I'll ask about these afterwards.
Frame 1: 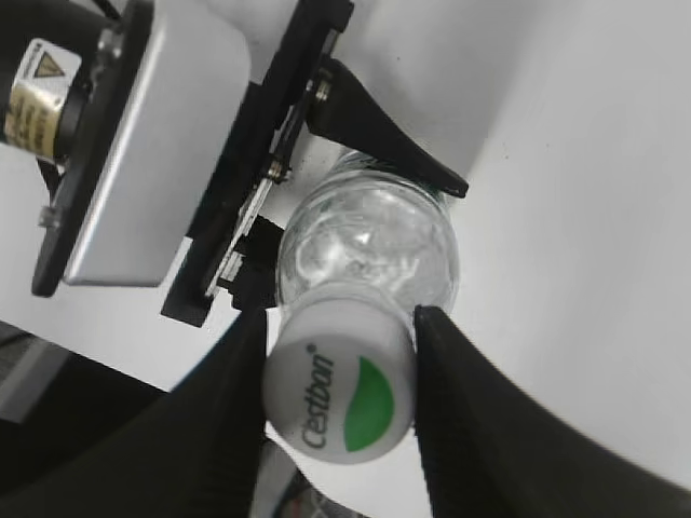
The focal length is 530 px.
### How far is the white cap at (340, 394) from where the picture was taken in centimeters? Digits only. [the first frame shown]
10.1

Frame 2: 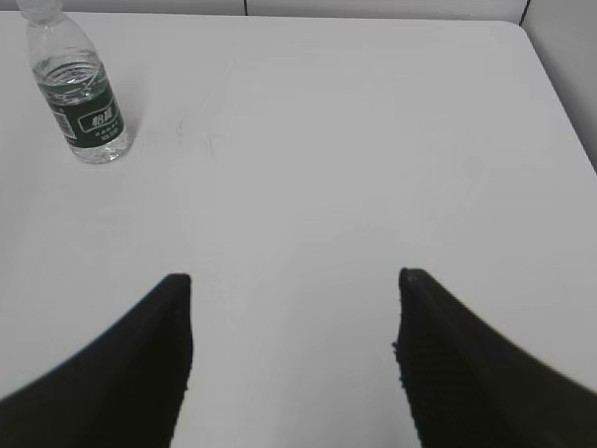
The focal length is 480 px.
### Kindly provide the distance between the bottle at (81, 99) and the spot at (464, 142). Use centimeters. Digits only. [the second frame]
37.5

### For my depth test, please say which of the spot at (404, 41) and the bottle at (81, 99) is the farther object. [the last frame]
spot at (404, 41)

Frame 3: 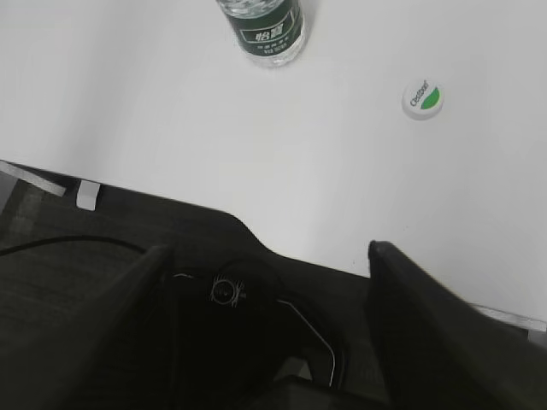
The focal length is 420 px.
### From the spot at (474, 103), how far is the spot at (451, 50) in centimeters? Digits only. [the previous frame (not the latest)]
10.9

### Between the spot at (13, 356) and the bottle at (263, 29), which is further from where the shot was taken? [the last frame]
bottle at (263, 29)

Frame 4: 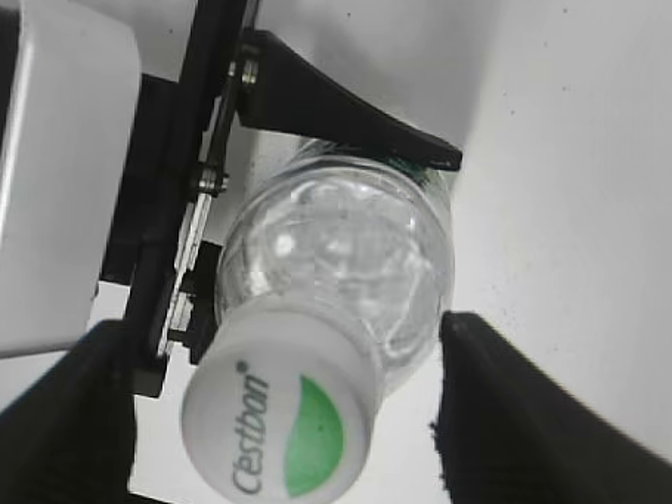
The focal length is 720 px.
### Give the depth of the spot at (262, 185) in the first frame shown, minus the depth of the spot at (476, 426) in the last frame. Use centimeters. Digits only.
9.6

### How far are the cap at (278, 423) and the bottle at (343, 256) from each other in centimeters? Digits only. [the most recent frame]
5.3

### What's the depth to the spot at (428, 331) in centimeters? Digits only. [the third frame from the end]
9.7

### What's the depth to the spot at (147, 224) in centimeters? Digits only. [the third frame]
112.8

